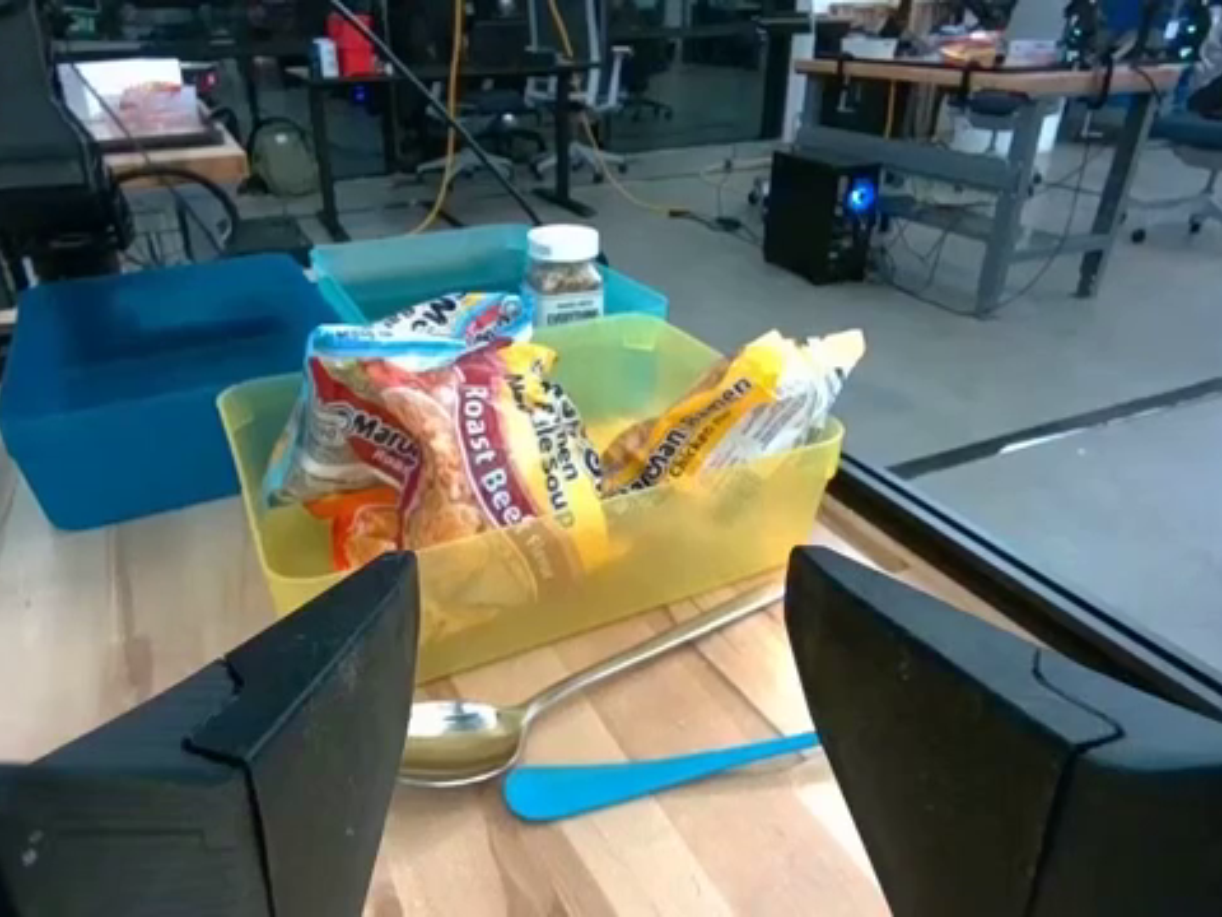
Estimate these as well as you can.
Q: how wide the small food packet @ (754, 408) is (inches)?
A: 1.6 inches
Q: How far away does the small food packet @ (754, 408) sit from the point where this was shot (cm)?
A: 33.0 centimeters
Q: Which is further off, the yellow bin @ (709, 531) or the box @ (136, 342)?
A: The box
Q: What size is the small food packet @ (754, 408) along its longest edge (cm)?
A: 11.3 centimeters
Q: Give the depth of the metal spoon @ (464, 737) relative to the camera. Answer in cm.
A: 28.3 centimeters
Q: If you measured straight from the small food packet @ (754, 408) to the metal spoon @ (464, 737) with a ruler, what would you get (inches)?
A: 6.6 inches
